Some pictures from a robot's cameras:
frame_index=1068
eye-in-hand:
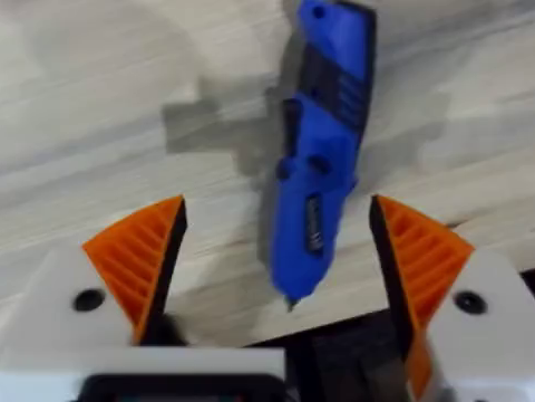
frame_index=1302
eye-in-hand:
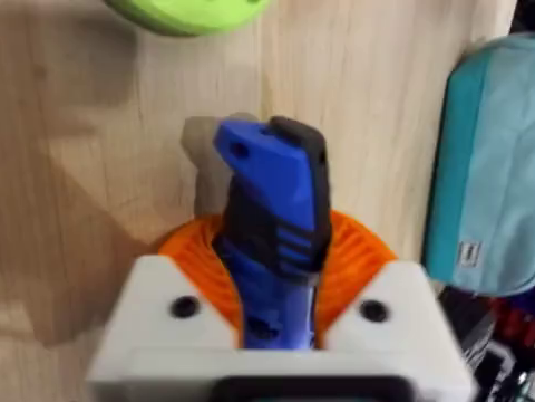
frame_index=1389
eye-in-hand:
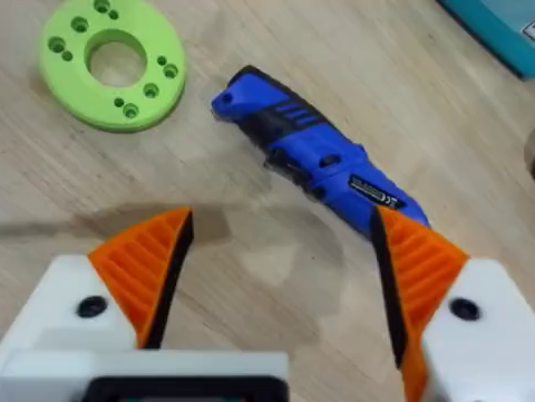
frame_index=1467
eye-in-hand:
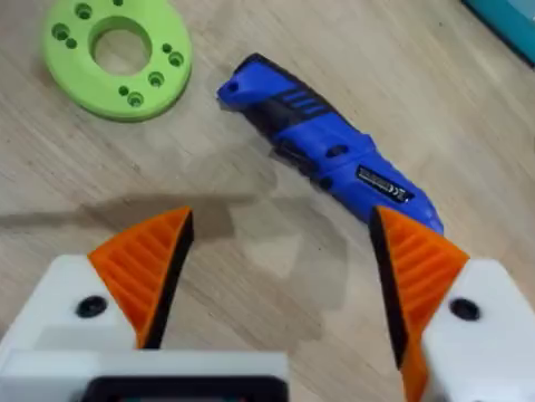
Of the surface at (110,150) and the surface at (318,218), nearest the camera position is the surface at (110,150).
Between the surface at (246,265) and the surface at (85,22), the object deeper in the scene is the surface at (246,265).
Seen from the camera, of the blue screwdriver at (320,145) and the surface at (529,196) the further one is the surface at (529,196).
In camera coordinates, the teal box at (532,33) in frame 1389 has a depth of 36 centimetres.
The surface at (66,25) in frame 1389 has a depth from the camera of 25 centimetres.
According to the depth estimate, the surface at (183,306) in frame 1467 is 29 centimetres from the camera.
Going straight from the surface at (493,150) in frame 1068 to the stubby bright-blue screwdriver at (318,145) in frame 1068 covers 15 centimetres.
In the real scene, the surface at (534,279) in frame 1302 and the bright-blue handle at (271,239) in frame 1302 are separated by 32 centimetres, point to point.
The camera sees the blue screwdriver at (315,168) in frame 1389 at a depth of 29 centimetres.
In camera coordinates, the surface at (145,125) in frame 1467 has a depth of 28 centimetres.
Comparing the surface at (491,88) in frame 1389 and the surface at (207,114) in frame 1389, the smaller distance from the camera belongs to the surface at (207,114) in frame 1389.
